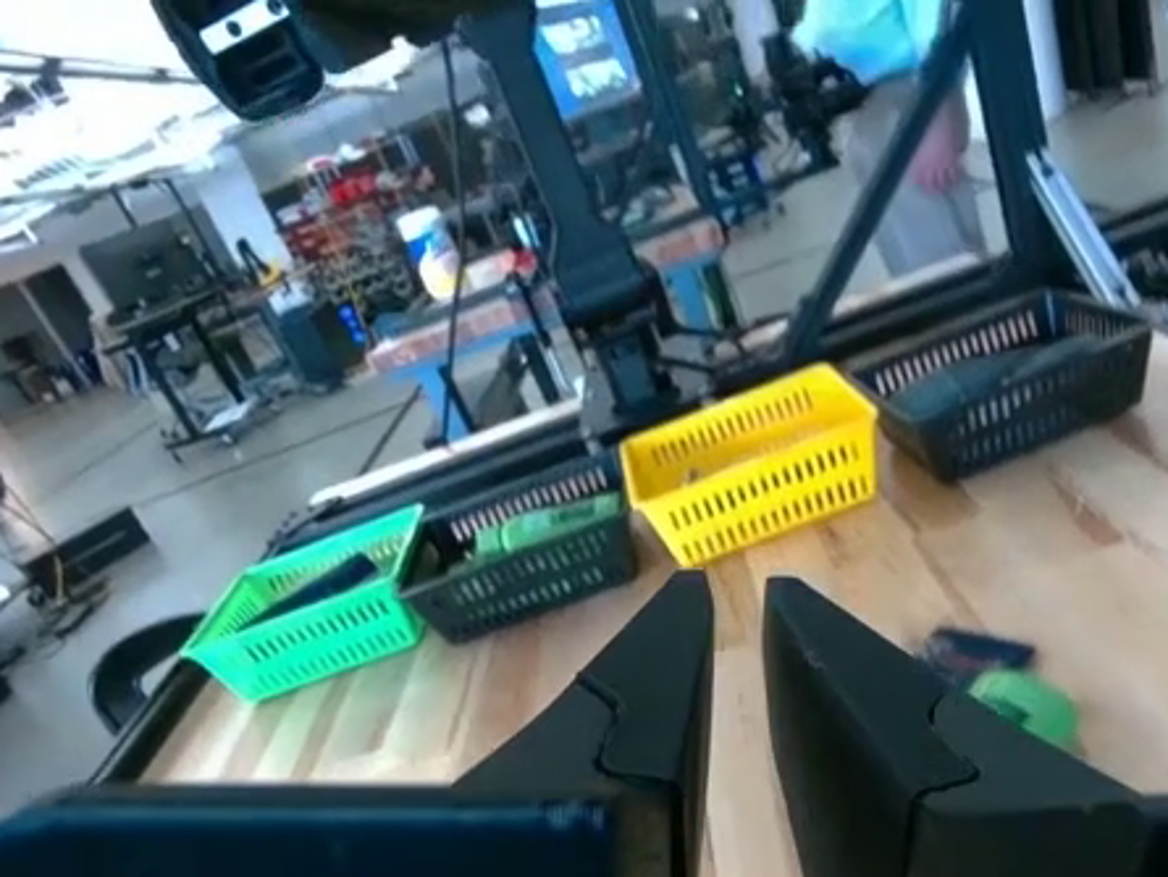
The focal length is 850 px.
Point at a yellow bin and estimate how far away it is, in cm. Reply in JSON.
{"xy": [804, 450], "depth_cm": 49.2}
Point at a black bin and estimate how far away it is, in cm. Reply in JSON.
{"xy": [1072, 392], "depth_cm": 48.8}
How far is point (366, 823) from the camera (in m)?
0.034
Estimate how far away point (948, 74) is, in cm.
65.8
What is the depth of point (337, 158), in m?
4.573
